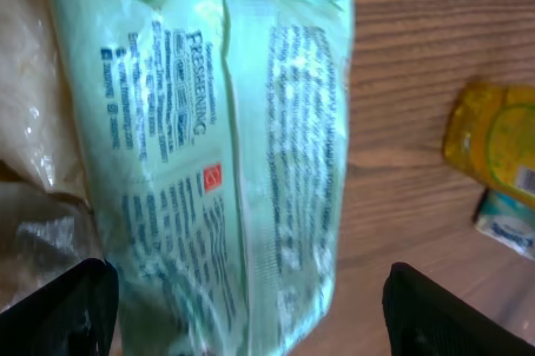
Prompt: If the arm must approach the green packet at x=205, y=47 from the side without crossing over the teal packet at x=530, y=231 in the image, should it come from the left or right?
Response: Left.

Prompt: Does the teal packet at x=530, y=231 sit sideways between the green packet at x=205, y=47 and the image's left edge?
Response: No.

Prompt: If you moved straight from the lens to each object at the same pace, which trip, to the green packet at x=205, y=47 or the teal packet at x=530, y=231, would be slower?
Response: The teal packet.

Prompt: If a background remover erased everything farther away than the nearer of the green packet at x=205, y=47 and the teal packet at x=530, y=231, would the green packet at x=205, y=47 survive?
Response: Yes.

